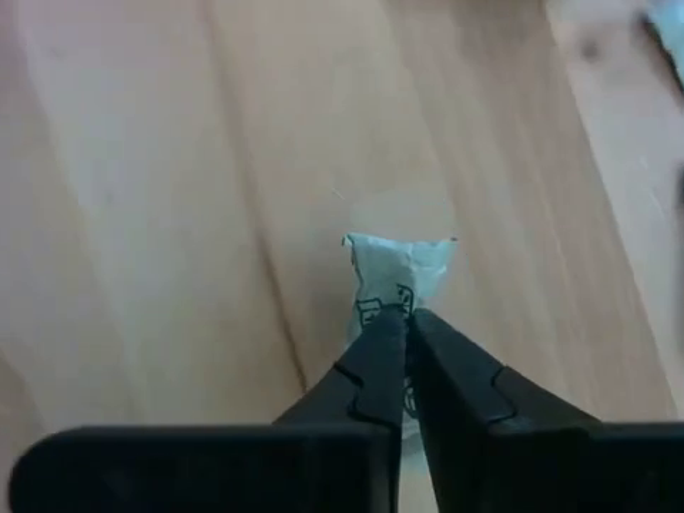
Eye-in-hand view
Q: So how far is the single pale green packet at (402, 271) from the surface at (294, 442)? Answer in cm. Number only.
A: 7.2
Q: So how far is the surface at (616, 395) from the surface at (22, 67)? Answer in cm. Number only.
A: 17.5
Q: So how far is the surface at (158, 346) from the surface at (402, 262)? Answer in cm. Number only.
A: 6.3
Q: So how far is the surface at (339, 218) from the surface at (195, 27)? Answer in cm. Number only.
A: 6.1
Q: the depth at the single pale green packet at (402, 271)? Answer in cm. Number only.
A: 10.4
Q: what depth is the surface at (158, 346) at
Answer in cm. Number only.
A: 11.7
